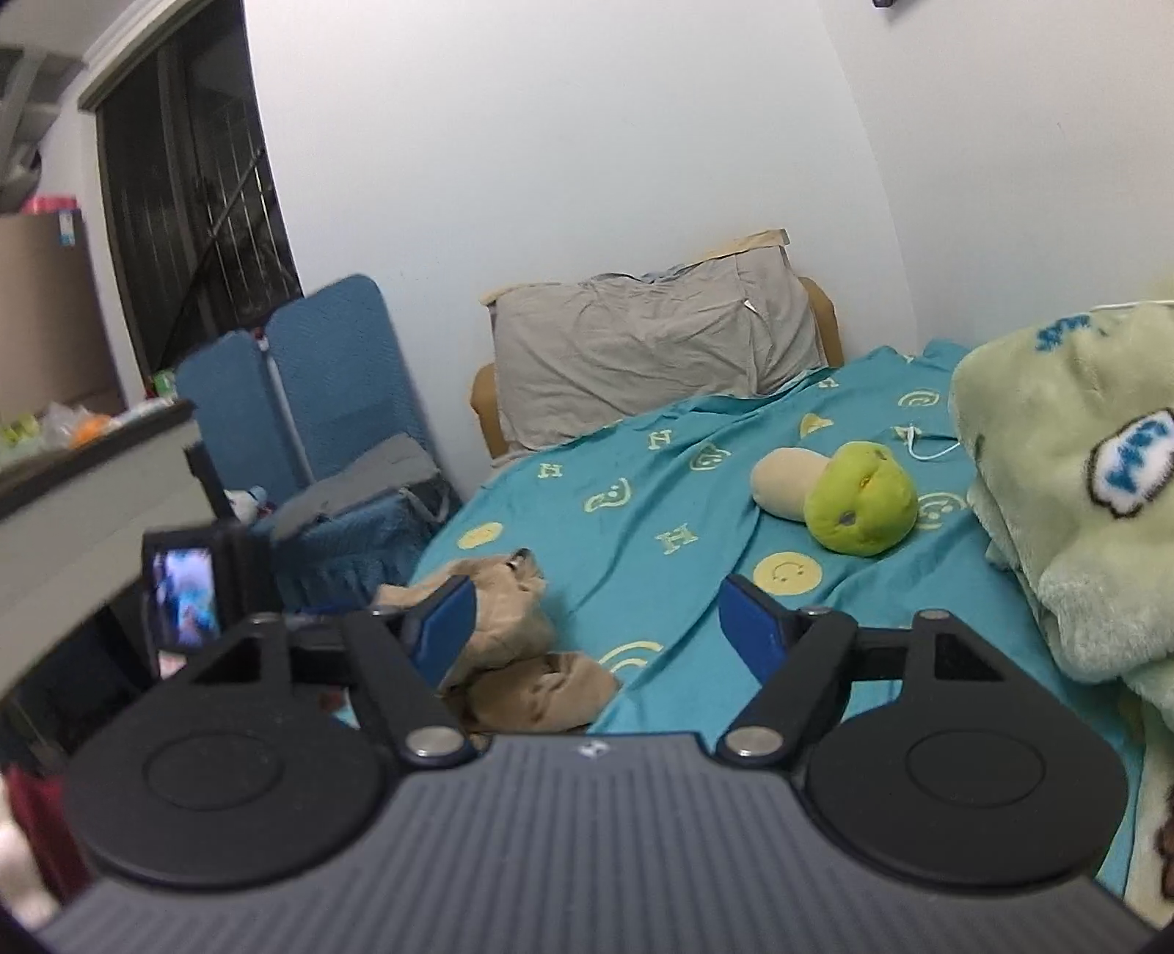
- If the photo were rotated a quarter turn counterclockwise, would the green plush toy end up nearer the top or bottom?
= top
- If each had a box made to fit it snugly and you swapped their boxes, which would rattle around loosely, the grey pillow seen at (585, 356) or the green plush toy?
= the green plush toy
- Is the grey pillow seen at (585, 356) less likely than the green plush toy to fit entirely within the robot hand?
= yes
